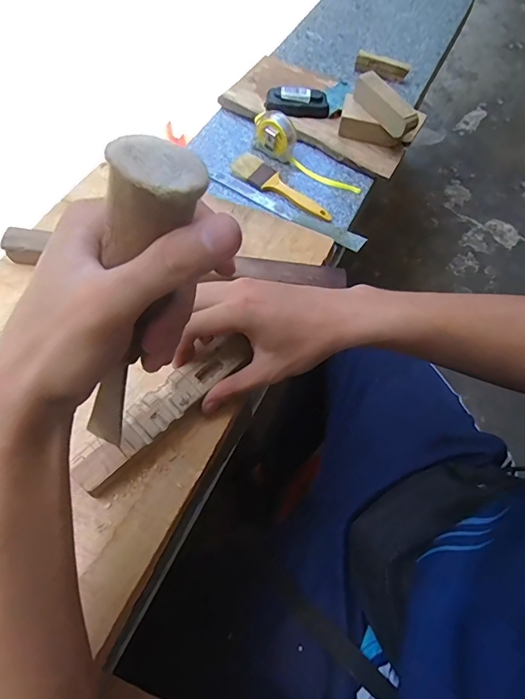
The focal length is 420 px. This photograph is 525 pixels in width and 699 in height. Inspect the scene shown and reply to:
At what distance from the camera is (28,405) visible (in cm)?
17.7

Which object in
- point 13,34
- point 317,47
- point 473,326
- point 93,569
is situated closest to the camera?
point 93,569

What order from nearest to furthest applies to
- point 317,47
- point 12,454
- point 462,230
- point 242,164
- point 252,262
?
point 12,454
point 252,262
point 242,164
point 317,47
point 462,230

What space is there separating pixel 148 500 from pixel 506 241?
1.551 meters

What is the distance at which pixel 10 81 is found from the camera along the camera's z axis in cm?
196.5

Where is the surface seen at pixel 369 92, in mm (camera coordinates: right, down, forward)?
(167, -401, 652)

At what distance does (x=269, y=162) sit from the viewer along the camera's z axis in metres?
0.668

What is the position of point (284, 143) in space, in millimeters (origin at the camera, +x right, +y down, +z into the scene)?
(34, -314, 639)

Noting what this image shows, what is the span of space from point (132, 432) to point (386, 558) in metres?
0.295

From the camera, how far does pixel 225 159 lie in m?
0.664

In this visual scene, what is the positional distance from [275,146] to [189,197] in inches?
22.46

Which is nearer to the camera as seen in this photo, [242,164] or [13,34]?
[242,164]

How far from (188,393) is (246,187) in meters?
0.419

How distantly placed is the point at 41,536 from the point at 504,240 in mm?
1643

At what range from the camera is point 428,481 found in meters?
0.479

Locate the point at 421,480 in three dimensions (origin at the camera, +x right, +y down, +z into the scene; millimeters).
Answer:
(183, 152, 483)

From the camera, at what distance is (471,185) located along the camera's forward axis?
1.561 metres

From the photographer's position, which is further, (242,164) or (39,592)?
(242,164)

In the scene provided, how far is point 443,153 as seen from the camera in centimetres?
163.2

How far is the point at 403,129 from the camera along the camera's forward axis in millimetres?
628

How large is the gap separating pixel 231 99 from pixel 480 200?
46.99 inches

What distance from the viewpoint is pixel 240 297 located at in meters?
0.306

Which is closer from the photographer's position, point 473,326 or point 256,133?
point 473,326
